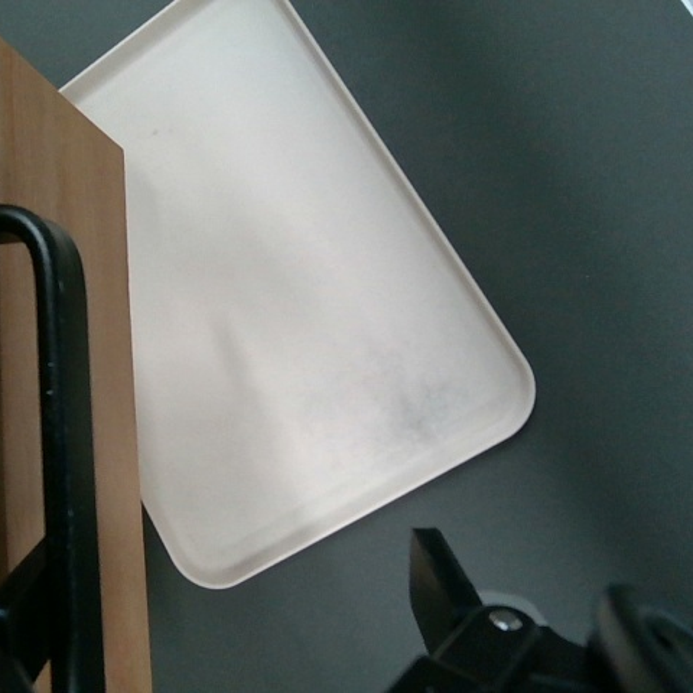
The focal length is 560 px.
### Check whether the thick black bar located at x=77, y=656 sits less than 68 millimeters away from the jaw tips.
yes

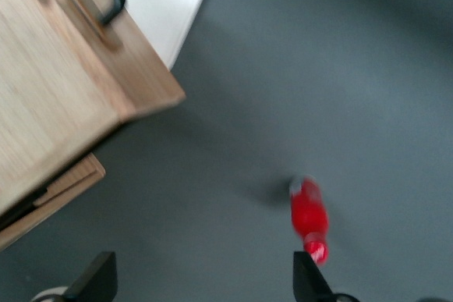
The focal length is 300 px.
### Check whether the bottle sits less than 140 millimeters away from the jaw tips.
no

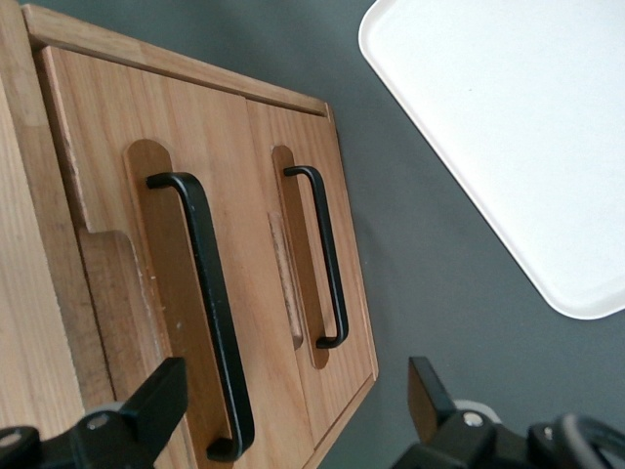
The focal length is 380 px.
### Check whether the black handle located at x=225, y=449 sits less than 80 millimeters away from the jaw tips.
no

